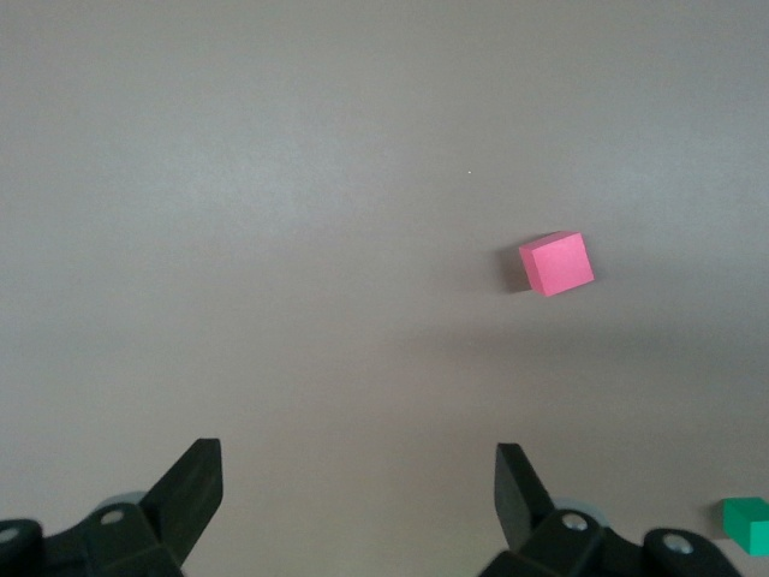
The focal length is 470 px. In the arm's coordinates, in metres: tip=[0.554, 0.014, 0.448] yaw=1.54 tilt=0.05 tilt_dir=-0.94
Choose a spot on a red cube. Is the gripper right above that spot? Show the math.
Red cube: pixel (555, 263)
Going straight down, the gripper lands at: (393, 300)
Gap right in the picture ≈ 0.193 m
Gap up in the picture ≈ 0.049 m
Picture right, in the arm's axes = (cos(yaw), sin(yaw)) = (cos(1.54), sin(1.54)) = (0.031, 1.000)
Picture up, in the arm's axes = (-sin(yaw), cos(yaw)) = (-1.000, 0.031)
Move = gap right × picture right + gap up × picture up = 0.193 × (0.031, 1.000) + 0.049 × (-1.000, 0.031) = (-0.043, 0.195) m
Target = tip + move = (0.554, 0.014) + (-0.043, 0.195) = (0.511, 0.209) m
Length of the move = √((-0.043)² + 0.195²) = 0.200 m
Lined up (within 0.02 m)? 0.200 ≥ 0.02, so no
